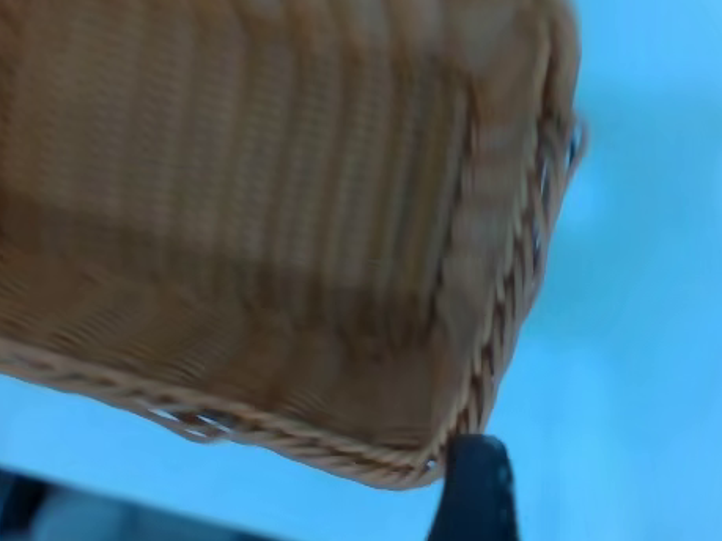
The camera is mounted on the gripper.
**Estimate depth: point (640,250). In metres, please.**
0.488 m

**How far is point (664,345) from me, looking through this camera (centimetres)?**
49.4 cm

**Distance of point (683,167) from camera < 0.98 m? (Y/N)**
Y

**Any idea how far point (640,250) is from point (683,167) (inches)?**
1.8 in

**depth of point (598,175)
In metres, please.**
0.485 m

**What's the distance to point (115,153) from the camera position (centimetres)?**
49.9 cm

